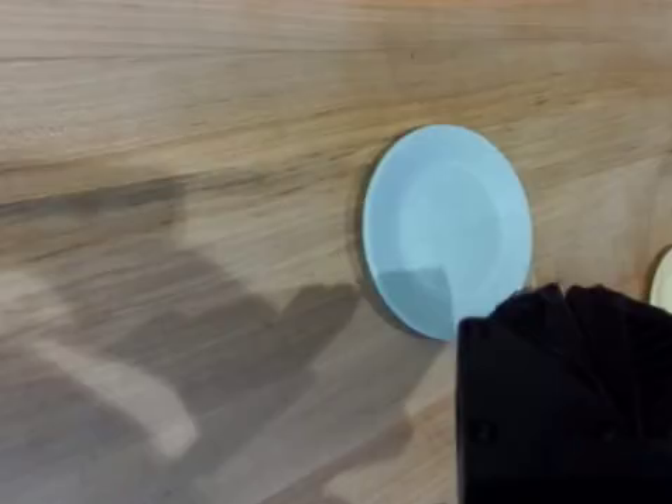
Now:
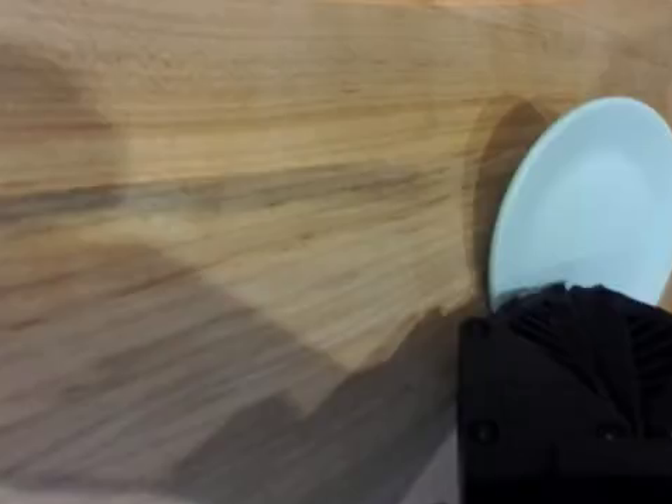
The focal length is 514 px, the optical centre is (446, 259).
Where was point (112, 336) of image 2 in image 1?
[27, 284]
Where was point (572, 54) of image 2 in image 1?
[453, 55]
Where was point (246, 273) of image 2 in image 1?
[118, 247]
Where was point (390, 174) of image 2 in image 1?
[239, 176]
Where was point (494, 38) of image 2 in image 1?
[347, 61]
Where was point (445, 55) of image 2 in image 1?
[291, 84]
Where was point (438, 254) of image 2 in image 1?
[295, 230]
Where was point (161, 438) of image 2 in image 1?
[64, 342]
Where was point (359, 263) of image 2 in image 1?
[214, 238]
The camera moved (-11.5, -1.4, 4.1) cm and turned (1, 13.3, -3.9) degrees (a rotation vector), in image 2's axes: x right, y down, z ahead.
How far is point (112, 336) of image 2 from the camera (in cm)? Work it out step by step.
Same point in image 1: (27, 284)
Lens distortion: small
With the camera's turn undone = (27, 284) rotated by (-1, -13.3, 3.9) degrees = (-225, 260)
Parallax in x = -225 - 112 = -337 px
Pixels from centre = -225 - 446 = -671 px
Depth = (focal length * move right - pixels from centre * move ahead) / parallax = (514 * (-11.5) - (-671) * 4.1) / (-337) = (-5911 - (-2751.1)) / (-337) = -3159.9 / (-337) = 9.4 cm
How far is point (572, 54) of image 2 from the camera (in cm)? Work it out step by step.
Same point in image 1: (453, 55)
Lens distortion: small
With the camera's turn undone = (453, 55) rotated by (-1, -13.3, 3.9) degrees = (346, 58)
Parallax in x = 346 - 572 = -226 px
Pixels from centre = 346 - 446 = -100 px
Depth = (focal length * move right - pixels from centre * move ahead) / parallax = (514 * (-11.5) - (-100) * 4.1) / (-226) = (-5911 - (-410)) / (-226) = -5501 / (-226) = 24.3 cm
